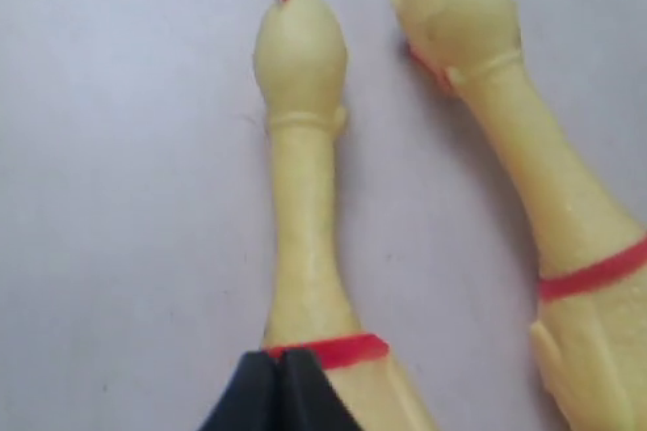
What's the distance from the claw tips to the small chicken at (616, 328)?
Roughly 16.1 cm.
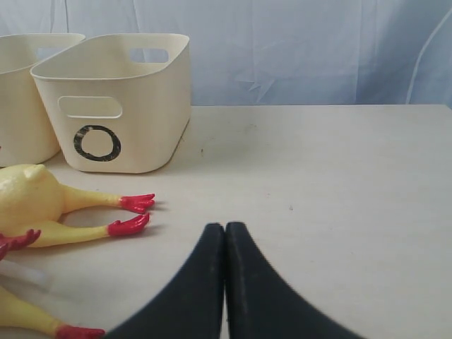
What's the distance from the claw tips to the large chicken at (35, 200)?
Roughly 31.3 cm.
